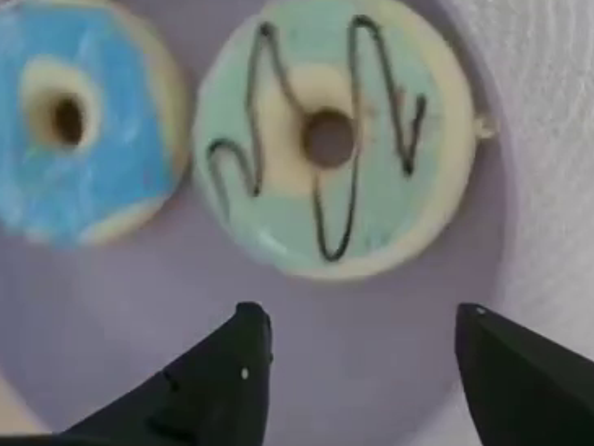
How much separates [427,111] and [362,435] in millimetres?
113

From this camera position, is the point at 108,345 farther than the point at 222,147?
Yes

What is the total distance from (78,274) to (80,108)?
68 millimetres

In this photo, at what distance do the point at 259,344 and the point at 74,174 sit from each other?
0.11 metres

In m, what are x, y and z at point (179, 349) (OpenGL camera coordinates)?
(-0.044, -0.047, -0.197)

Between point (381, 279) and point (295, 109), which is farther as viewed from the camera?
point (381, 279)

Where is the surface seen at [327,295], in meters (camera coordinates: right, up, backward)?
(0.010, -0.024, -0.178)

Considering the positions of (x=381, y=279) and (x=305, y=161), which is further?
(x=381, y=279)

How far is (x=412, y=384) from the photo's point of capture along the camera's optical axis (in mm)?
174

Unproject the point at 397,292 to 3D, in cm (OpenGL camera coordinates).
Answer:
(3.3, -2.3, -17.1)

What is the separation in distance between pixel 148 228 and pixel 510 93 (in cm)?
13.2

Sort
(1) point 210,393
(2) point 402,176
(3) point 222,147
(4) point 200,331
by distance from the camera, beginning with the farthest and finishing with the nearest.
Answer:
(4) point 200,331
(3) point 222,147
(2) point 402,176
(1) point 210,393

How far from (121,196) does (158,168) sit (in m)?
0.02

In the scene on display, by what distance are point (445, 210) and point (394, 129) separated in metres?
0.03

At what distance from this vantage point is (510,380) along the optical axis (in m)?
0.08

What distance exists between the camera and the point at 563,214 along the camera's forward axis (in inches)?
6.28

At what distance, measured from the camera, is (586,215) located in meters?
0.16

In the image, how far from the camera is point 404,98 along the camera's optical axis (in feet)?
0.44

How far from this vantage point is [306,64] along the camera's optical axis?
143mm

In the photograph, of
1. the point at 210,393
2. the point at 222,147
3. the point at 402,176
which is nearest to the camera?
the point at 210,393

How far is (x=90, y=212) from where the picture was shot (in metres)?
0.17

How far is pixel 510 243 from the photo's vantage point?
0.17 metres

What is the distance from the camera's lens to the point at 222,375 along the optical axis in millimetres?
74
